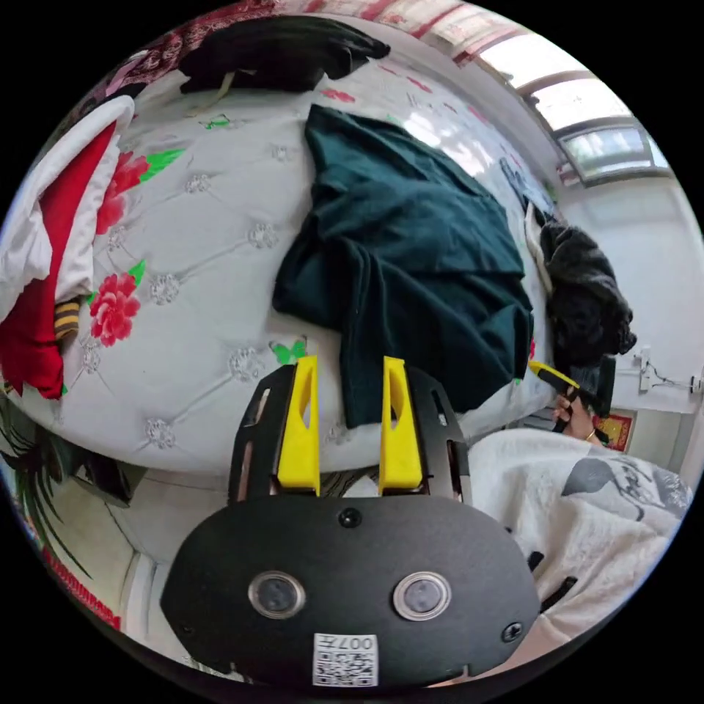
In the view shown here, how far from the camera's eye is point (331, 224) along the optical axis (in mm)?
201

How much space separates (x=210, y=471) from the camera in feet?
0.57

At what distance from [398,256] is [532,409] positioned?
62.0 centimetres

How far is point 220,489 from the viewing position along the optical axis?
17.9cm

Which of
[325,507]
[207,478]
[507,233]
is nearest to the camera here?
[325,507]

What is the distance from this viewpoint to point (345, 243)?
0.679ft

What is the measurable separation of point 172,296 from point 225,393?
0.12m

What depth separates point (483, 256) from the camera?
32.1cm

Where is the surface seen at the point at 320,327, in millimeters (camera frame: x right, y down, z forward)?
(-38, -35, 229)

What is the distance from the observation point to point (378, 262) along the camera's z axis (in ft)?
0.72

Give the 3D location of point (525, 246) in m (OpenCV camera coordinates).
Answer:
(0.580, -0.376, 0.491)

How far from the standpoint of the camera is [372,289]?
0.22 meters

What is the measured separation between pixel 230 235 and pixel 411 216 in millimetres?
243

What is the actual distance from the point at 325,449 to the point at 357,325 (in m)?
0.15

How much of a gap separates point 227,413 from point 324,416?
106mm

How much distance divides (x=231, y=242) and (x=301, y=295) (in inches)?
4.21

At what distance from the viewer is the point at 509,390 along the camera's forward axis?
0.40 metres

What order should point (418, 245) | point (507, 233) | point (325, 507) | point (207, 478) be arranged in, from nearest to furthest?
point (325, 507) < point (207, 478) < point (418, 245) < point (507, 233)

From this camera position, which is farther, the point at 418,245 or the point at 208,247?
the point at 418,245

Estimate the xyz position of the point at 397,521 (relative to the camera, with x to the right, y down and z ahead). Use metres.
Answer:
(0.012, 0.045, 0.045)

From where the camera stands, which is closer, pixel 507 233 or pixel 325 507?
pixel 325 507

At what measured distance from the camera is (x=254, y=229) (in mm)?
196

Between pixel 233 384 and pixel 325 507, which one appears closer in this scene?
pixel 325 507
